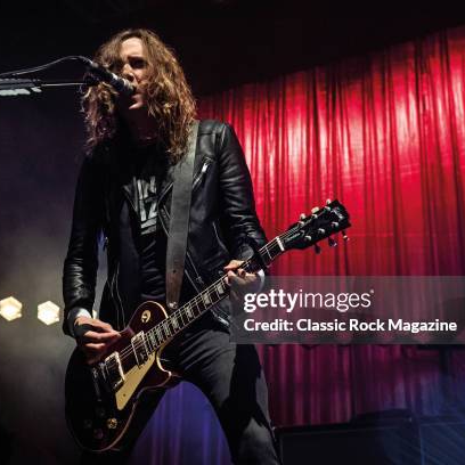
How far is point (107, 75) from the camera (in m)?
2.18
